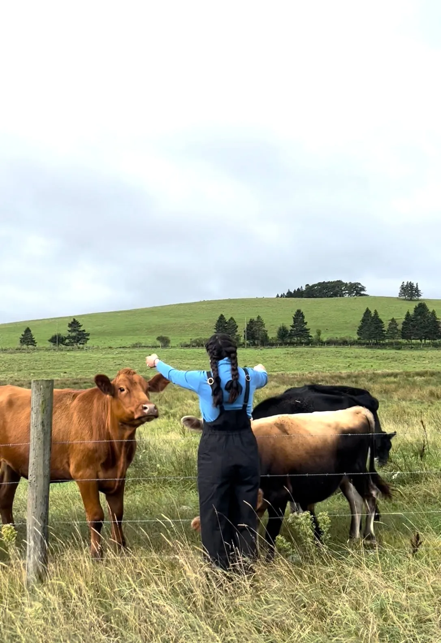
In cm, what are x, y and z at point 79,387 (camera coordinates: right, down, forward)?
(-724, 339, 2739)

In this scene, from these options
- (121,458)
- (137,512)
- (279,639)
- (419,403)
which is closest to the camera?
(279,639)

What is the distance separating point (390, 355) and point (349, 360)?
28.2 ft

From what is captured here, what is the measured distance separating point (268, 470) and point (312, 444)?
2.14ft

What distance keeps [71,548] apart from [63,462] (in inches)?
37.5

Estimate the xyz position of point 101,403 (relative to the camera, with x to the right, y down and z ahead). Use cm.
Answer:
(-129, 89, 575)

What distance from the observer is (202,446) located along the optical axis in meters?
4.22

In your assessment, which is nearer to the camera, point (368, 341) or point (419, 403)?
point (419, 403)

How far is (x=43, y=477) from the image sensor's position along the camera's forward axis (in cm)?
450

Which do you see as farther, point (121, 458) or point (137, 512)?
point (137, 512)

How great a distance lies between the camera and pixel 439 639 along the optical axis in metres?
3.25

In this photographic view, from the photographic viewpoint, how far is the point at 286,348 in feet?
231

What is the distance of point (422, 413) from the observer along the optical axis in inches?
611

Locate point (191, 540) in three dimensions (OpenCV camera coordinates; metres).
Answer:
(-0.29, 2.20, 5.35)

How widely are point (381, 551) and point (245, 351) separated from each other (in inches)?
2371

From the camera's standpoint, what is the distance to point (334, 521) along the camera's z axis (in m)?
6.41

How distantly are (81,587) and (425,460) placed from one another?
6.56 meters

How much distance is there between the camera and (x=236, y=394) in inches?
162

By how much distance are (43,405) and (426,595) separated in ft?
10.8

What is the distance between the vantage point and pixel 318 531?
236 inches

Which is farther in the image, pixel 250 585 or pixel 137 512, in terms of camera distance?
pixel 137 512

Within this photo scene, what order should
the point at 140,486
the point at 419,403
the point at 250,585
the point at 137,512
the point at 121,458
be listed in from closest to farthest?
the point at 250,585
the point at 121,458
the point at 137,512
the point at 140,486
the point at 419,403

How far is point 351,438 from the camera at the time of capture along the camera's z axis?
20.1 feet
